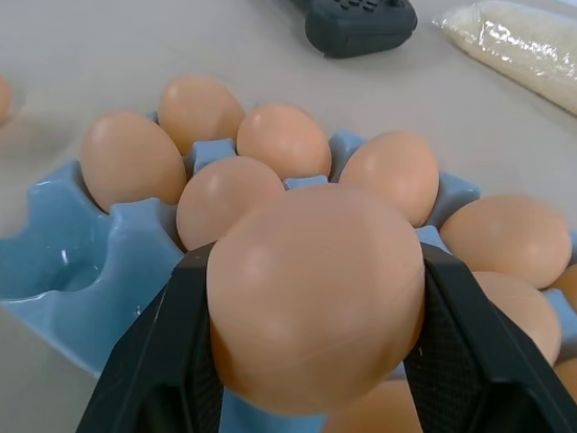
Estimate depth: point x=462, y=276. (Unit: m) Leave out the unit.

0.073

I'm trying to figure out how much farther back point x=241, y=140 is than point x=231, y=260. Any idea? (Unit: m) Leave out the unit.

0.129

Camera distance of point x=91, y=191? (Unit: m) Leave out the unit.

0.179

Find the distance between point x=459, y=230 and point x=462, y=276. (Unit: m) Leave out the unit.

0.098

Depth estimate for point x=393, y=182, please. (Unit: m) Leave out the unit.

0.173

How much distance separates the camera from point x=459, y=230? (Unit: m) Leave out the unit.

0.163

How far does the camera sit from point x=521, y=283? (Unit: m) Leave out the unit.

0.142

